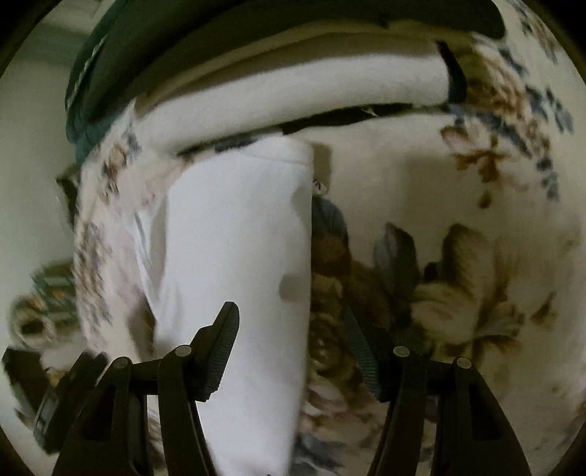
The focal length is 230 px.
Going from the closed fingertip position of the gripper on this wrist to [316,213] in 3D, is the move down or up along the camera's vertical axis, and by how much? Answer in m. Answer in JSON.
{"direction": "up", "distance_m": 0.064}

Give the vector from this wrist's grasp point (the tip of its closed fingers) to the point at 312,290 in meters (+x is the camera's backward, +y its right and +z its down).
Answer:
(-0.043, 0.011, -0.004)

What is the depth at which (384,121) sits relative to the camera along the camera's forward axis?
5.97 inches

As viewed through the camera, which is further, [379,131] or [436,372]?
[379,131]

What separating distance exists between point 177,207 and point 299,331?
0.18m

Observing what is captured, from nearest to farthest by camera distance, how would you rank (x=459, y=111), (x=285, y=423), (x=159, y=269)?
(x=459, y=111)
(x=285, y=423)
(x=159, y=269)

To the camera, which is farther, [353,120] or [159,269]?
[159,269]

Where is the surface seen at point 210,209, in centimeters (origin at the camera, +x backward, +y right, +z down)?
(-19.6, -8.1, -3.7)

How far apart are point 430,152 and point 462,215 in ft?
0.17

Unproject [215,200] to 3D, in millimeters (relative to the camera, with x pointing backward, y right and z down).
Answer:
(-194, -76, -45)

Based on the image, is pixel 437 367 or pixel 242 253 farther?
pixel 242 253

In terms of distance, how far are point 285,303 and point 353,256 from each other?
0.06 m

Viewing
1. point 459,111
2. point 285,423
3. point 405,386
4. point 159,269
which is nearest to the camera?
point 405,386

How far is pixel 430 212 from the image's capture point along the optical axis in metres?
0.14

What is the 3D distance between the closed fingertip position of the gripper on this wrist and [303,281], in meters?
0.04

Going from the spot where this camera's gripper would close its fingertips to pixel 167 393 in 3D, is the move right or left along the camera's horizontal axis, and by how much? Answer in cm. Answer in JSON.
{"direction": "left", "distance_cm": 4.2}

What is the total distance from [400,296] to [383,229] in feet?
0.17

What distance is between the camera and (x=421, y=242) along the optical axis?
0.466 ft

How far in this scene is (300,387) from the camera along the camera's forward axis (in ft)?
0.56

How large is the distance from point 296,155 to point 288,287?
10.4 centimetres

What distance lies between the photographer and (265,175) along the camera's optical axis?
0.17m

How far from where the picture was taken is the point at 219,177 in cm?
19.3

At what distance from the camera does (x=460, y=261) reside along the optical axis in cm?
12.9

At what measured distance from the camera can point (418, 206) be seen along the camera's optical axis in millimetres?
142

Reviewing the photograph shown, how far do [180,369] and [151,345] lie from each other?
11.13 inches

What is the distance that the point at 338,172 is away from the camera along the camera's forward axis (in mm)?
167

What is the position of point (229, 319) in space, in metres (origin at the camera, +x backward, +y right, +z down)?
(-0.100, -0.033, 0.034)
